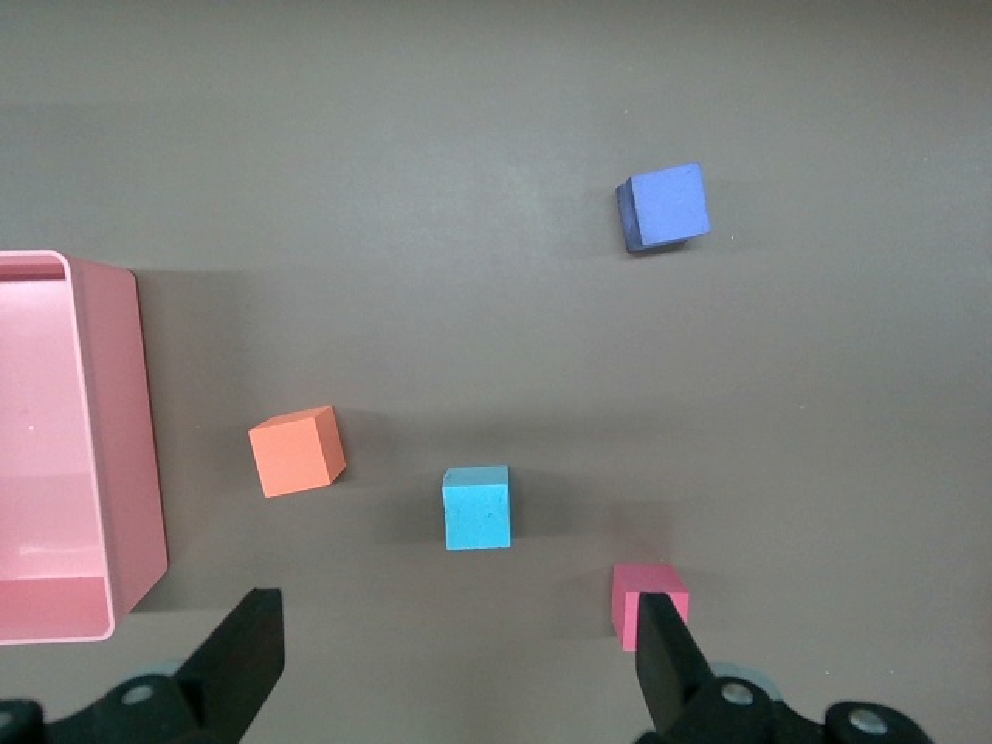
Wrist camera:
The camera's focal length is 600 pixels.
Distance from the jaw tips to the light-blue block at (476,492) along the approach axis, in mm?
355
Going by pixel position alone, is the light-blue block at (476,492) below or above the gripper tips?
above
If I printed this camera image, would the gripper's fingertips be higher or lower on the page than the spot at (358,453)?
lower
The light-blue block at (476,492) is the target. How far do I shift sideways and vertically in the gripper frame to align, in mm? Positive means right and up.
(-11, -68)
